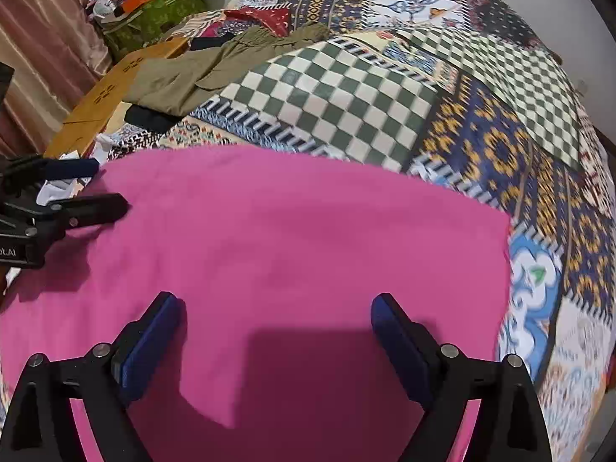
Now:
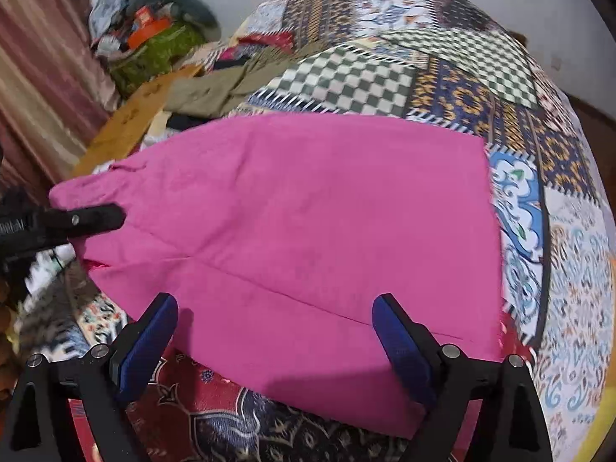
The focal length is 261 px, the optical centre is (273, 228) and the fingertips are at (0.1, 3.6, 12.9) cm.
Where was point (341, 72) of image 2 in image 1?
[327, 82]
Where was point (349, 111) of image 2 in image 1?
[330, 142]
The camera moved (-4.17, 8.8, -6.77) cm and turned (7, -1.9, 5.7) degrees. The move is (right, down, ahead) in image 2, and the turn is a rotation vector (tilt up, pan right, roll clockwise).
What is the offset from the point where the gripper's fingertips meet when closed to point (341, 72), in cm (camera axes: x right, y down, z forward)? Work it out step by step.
Match in image 1: (327, 82)
Lens distortion: too large to triangulate
Depth by eye ~ 26.1 cm
Right of the camera ~ 8.0 cm
Down from the camera ~ -18.5 cm
From the fingertips = (right, down, depth) - fingertips = (8.0, -18.5, 26.1) - (0.1, 3.6, 12.9) = (7.9, -22.1, 13.2) cm
Between the fingers? no
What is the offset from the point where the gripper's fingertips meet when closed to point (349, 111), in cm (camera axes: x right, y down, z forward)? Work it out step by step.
Match in image 1: (330, 142)
Lens distortion: too large to triangulate
Depth by eye ~ 26.7 cm
Right of the camera ~ 8.7 cm
Down from the camera ~ -13.4 cm
From the fingertips = (right, down, depth) - fingertips = (8.7, -13.4, 26.7) - (0.1, 3.6, 12.9) = (8.6, -17.0, 13.8) cm
Between the fingers? no
